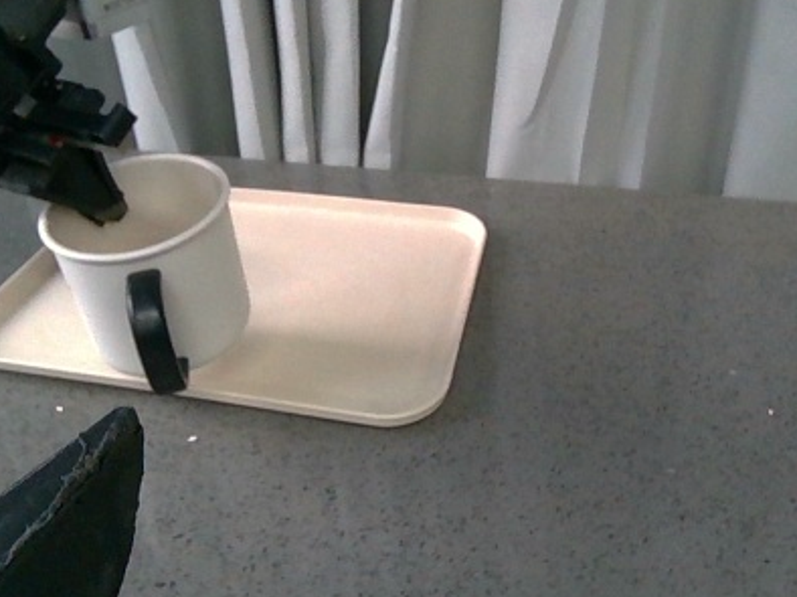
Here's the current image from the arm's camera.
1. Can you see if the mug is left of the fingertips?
yep
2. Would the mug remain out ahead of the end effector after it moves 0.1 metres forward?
yep
